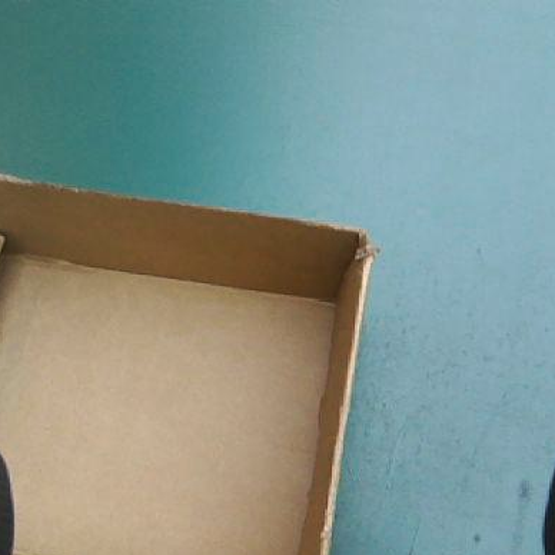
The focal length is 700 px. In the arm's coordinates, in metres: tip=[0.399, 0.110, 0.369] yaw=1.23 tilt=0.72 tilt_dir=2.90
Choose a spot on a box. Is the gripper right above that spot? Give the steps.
Box: at (150, 356)
Spot straight below the gripper: (304, 545)
Gap right in the picture ≈ -0.094 m
Gap up in the picture ≈ 0.108 m
Picture right, in the arm's axes = (cos(yaw), sin(yaw)) = (cos(1.23), sin(1.23)) = (0.334, 0.942)
Picture up, in the arm's axes = (-sin(yaw), cos(yaw)) = (-0.942, 0.334)
Move = gap right × picture right + gap up × picture up = -0.094 × (0.334, 0.942) + 0.108 × (-0.942, 0.334) = (-0.133, -0.052) m
Goal = tip + move = (0.399, 0.110) + (-0.133, -0.052) = (0.266, 0.058) m
Distance to move = √((-0.133)² + (-0.052)²) = 0.143 m
Lined up (within 0.02 m)? 0.143 ≥ 0.02, so no
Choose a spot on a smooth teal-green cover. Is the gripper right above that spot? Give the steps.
Smooth teal-green cover: at (529, 150)
Spot straight below the gripper: (304, 545)
Gap right in the picture ≈ 0.142 m
Gap up in the picture ≈ 0.246 m
Picture right, in the arm's axes = (cos(yaw), sin(yaw)) = (cos(1.23), sin(1.23)) = (0.334, 0.942)
Picture up, in the arm's axes = (-sin(yaw), cos(yaw)) = (-0.942, 0.334)
Move = gap right × picture right + gap up × picture up = 0.142 × (0.334, 0.942) + 0.246 × (-0.942, 0.334) = (-0.184, 0.216) m
Goal = tip + move = (0.399, 0.110) + (-0.184, 0.216) = (0.215, 0.326) m
Distance to move = √((-0.184)² + 0.216²) = 0.284 m
Lined up (within 0.02 m)? 0.284 ≥ 0.02, so no
